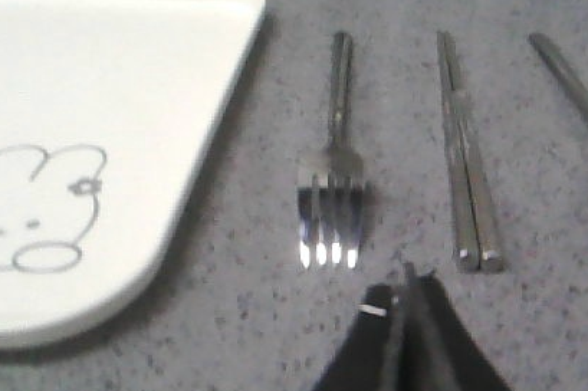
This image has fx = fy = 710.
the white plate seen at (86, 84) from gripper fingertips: 26 centimetres
